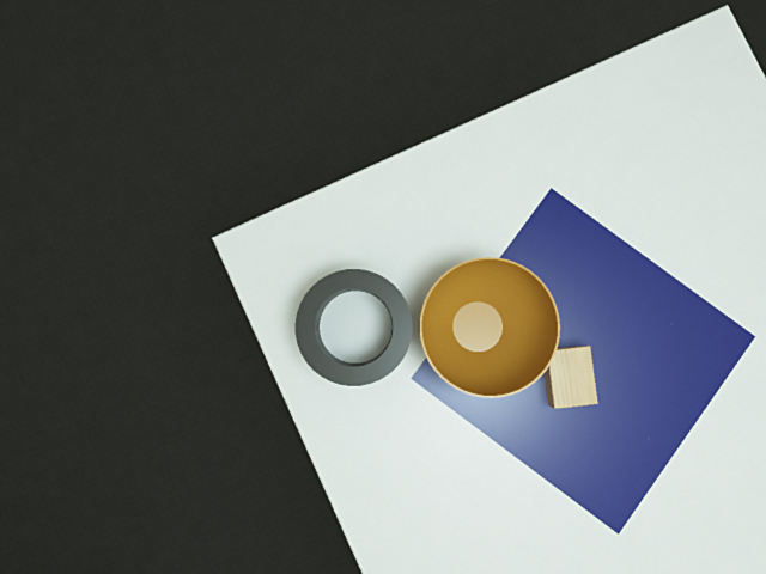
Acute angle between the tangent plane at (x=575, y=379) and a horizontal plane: 0 deg
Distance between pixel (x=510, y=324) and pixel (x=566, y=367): 7.0 cm
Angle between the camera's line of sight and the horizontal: 86 deg
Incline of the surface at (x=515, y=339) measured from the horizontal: 41 deg
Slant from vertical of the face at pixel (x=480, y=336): 90 deg
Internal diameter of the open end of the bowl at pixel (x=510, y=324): 12.8 cm
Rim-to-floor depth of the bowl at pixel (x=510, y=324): 6.3 cm
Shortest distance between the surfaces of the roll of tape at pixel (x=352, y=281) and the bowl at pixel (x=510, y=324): 0.7 cm
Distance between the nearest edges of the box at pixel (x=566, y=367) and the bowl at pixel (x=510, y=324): 1.6 cm
